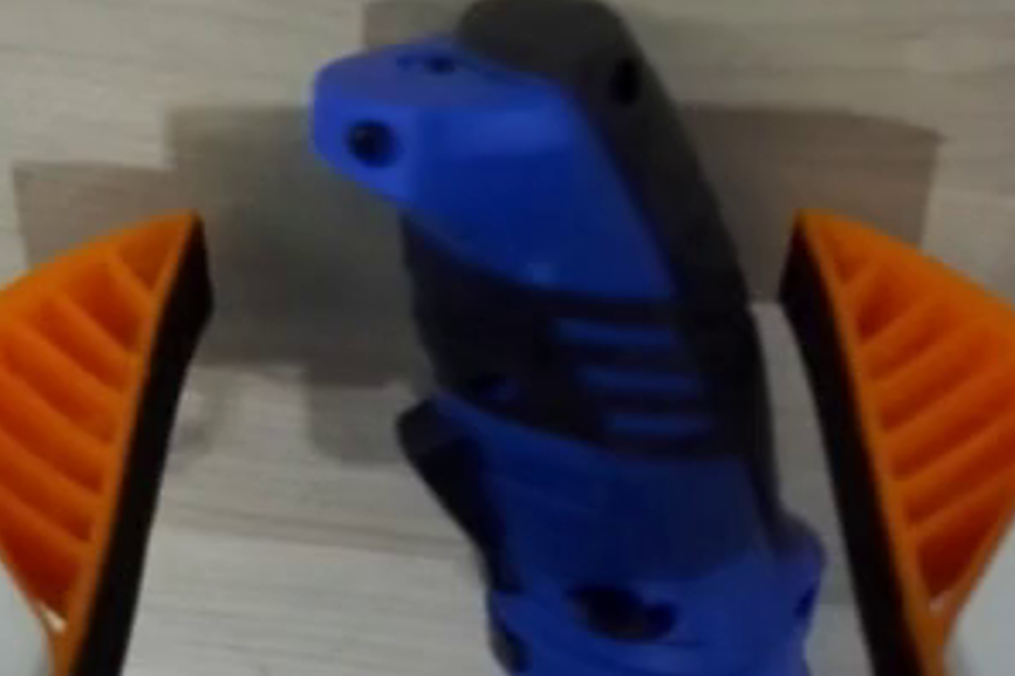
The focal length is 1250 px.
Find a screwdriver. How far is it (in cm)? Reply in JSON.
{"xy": [606, 493], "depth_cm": 18.3}
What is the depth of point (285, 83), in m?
0.19
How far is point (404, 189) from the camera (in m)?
0.17
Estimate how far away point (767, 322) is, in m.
0.21
